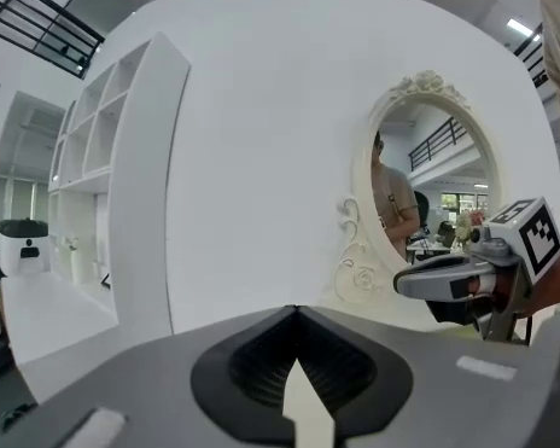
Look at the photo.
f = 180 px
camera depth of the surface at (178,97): 26.7 inches
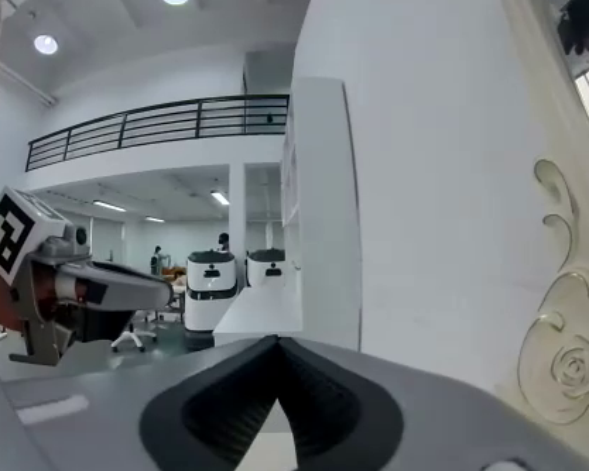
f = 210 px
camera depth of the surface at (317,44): 49.8 inches
